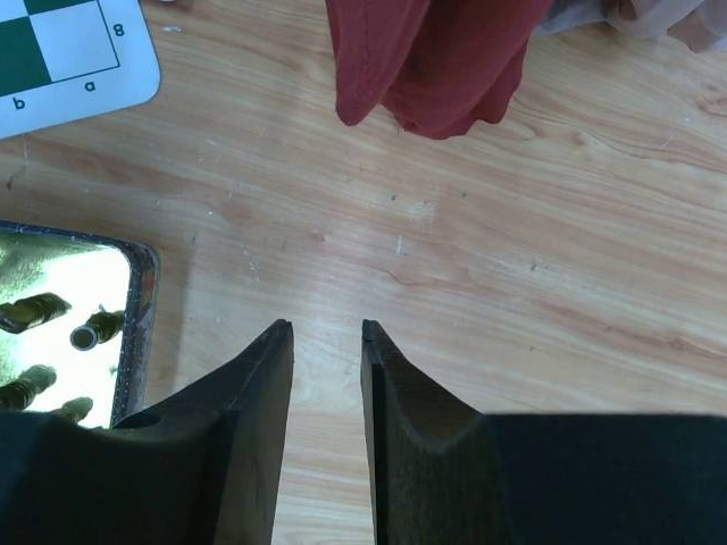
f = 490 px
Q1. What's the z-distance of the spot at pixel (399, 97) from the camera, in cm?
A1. 20.7 cm.

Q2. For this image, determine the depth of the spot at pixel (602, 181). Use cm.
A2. 32.9 cm.

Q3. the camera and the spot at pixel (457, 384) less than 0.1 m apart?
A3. No.

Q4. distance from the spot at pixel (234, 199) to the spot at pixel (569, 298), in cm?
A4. 22.5 cm.

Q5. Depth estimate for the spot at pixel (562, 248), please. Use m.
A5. 0.326 m.

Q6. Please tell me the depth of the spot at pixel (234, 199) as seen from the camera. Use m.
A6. 0.282 m.

